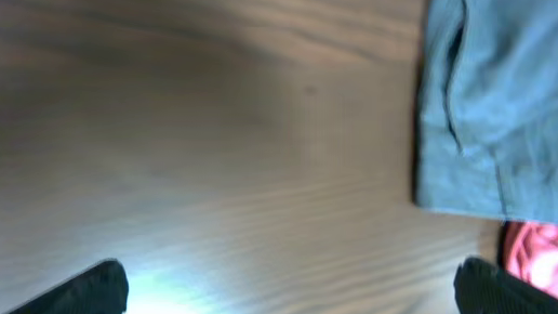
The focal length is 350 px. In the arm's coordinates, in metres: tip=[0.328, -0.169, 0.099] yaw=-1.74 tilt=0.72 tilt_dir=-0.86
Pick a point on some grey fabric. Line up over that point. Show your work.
Grey fabric: at (526, 147)
Spot straight below the gripper: (191, 228)
Offset right in the image ≈ 0.310 m
Offset up in the image ≈ 0.060 m
Image right, in the arm's axes = (cos(yaw), sin(yaw)) = (cos(-1.74), sin(-1.74)) = (-0.168, -0.986)
Image up, in the arm's axes = (-sin(yaw), cos(yaw)) = (0.986, -0.168)
Move = offset right × image right + offset up × image up = 0.310 × (-0.168, -0.986) + 0.060 × (0.986, -0.168) = (0.007, -0.316) m
Target = tip + move = (0.328, -0.169) + (0.007, -0.316) = (0.335, -0.485) m
Distance to move = √(0.007² + (-0.316)²) = 0.316 m
Lined up already (within 0.02 m)? 0.316 ≥ 0.02, so no
